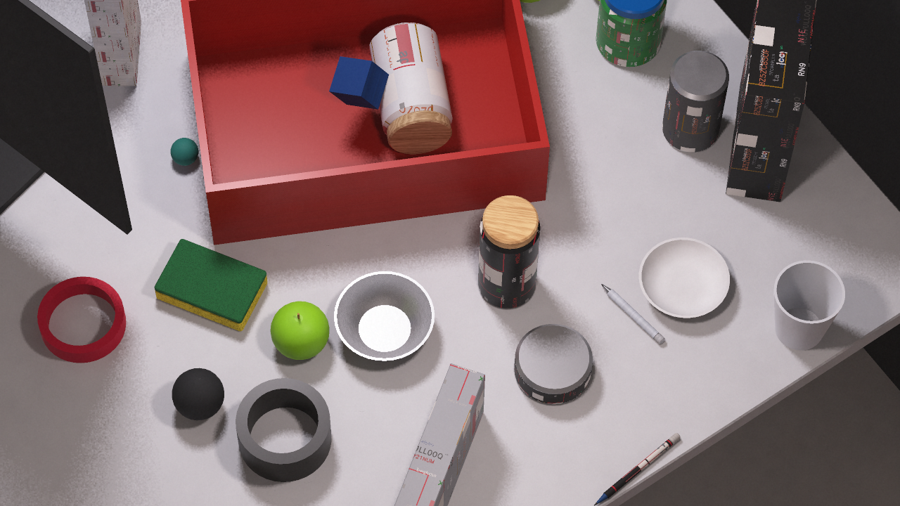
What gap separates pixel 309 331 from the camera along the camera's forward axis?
2819 millimetres

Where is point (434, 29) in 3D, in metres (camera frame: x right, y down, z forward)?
(-0.019, -0.264, 3.068)

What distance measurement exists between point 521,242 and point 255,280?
1.040 ft

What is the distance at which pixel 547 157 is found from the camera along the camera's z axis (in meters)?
2.88

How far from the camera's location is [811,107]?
3342 millimetres

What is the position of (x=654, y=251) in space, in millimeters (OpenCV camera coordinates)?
(229, -2, 2907)

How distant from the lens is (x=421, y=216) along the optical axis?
2.95 metres

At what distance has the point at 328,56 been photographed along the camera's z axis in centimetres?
304.8

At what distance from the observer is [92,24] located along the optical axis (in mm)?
2916

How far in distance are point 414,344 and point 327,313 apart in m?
0.11

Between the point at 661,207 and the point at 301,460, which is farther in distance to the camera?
the point at 661,207

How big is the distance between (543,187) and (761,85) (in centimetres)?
29.4

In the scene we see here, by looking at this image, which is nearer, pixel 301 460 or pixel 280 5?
pixel 301 460

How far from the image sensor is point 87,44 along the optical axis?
2.49 metres

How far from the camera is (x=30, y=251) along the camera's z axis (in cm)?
292.6

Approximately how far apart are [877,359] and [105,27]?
124.3 cm
